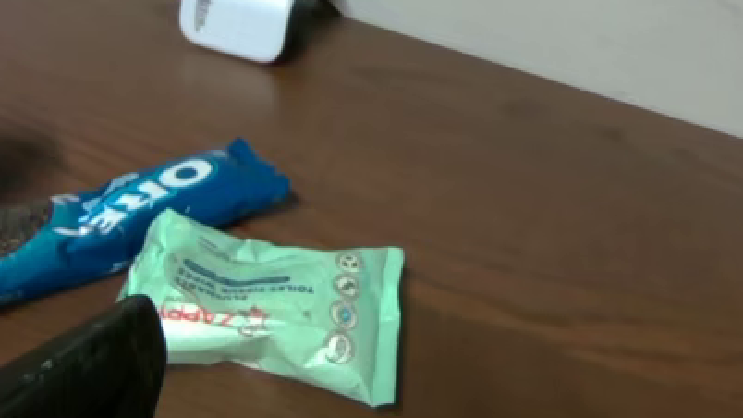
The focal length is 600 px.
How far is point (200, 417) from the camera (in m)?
0.242
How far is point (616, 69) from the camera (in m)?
0.604
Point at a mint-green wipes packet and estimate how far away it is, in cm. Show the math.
Location: (287, 311)
Opposite edges: (126, 284), (398, 329)
Apparent size = √((398 - 126)² + (329 - 284)²) = 276 px
Physical size ≈ 12.0 cm
Depth = focal length · physical size / apparent size = 600 · 12.0 / 276 = 26.1 cm
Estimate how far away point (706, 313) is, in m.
0.373
